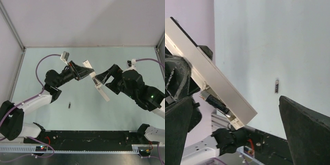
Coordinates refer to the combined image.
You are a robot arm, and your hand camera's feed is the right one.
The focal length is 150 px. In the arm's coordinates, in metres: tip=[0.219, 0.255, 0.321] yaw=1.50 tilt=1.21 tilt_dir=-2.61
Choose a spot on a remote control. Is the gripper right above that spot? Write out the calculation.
Remote control: pixel (208, 81)
Going straight down, the gripper lands at: (239, 99)
Offset right in the picture ≈ -0.021 m
Offset up in the picture ≈ 0.020 m
Picture right, in the arm's axes = (cos(yaw), sin(yaw)) = (cos(1.50), sin(1.50)) = (0.071, 0.997)
Picture up, in the arm's axes = (-sin(yaw), cos(yaw)) = (-0.997, 0.071)
Move = offset right × picture right + offset up × picture up = -0.021 × (0.071, 0.997) + 0.020 × (-0.997, 0.071) = (-0.021, -0.020) m
Goal = tip + move = (0.219, 0.255) + (-0.021, -0.020) = (0.198, 0.235) m
Length of the move = √((-0.021)² + (-0.020)²) = 0.029 m
Lined up (within 0.02 m)? 0.029 ≥ 0.02, so no
